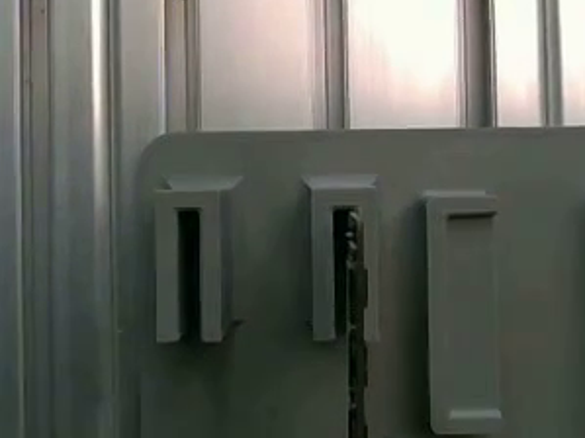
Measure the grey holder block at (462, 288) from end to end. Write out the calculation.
True size ≈ 5.9 cm
Edge pixels: (460, 191), (466, 434)
Size in pixels = √((466 − 460)² + (434 − 191)²) = 243 px
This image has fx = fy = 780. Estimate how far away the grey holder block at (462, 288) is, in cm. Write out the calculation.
Distance = focal length × true size ÷ size in pixels = 780 × 5.9 ÷ 243 = 18.9 cm
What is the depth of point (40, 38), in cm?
20.8
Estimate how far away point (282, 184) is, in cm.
20.0
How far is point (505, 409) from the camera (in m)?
0.20
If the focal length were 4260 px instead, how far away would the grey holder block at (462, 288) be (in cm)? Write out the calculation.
Distance = focal length × true size ÷ size in pixels = 4260 × 5.9 ÷ 243 = 103.4 cm
